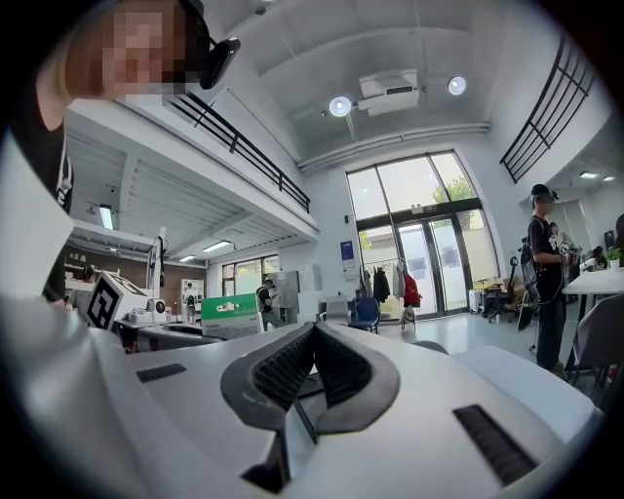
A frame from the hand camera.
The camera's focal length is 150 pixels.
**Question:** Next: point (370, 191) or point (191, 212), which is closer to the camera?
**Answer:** point (191, 212)

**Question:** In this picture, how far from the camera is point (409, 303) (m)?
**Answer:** The camera is 2.63 m from point (409, 303).

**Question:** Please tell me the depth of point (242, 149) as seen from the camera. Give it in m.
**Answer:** Maybe 2.27 m.

